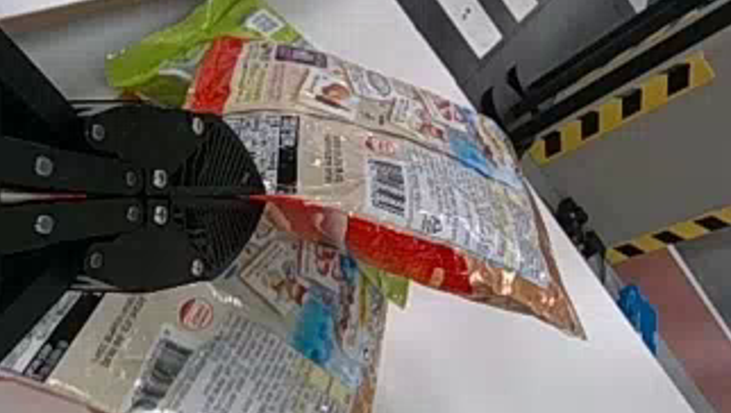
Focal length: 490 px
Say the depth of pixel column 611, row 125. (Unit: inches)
77.4 inches
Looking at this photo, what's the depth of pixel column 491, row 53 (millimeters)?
2395 millimeters
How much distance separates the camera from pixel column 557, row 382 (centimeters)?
50.3 centimeters
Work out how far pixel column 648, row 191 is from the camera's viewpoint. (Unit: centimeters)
203.1 centimeters
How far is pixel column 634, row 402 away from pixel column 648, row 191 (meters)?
1.736 meters
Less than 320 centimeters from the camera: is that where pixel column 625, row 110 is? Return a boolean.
true
